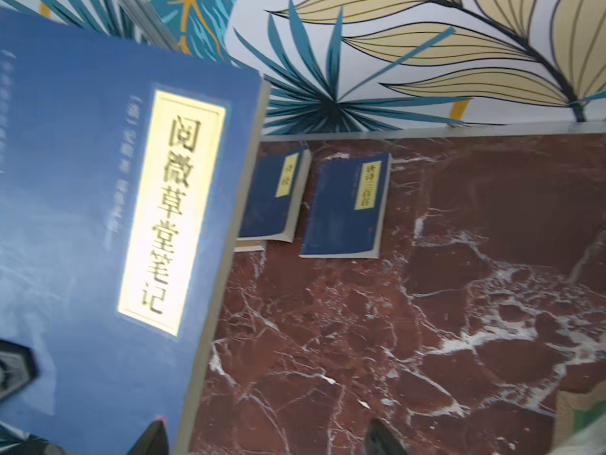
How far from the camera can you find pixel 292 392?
0.46 meters

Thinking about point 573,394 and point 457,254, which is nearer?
point 573,394

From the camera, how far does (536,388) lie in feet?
1.20

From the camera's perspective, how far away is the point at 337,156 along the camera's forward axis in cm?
66.0

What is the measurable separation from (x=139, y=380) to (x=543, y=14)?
1.801 ft

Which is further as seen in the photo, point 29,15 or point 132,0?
point 132,0

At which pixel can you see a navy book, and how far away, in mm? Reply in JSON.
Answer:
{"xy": [101, 223], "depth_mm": 136}

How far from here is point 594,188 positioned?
17.69 inches

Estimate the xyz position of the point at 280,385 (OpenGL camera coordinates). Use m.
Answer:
(-0.035, -0.215, -0.466)

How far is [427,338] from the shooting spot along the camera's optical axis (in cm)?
42.8

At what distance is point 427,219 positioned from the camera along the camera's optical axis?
51.4 cm

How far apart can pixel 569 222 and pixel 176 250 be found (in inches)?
18.86

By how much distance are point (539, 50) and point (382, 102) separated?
21.7 centimetres

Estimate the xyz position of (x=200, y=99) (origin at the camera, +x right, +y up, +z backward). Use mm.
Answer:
(-41, 46, -127)

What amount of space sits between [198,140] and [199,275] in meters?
0.05

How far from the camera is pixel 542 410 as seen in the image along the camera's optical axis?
354 millimetres

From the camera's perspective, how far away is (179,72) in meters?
0.13

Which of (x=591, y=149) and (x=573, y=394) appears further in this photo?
(x=591, y=149)
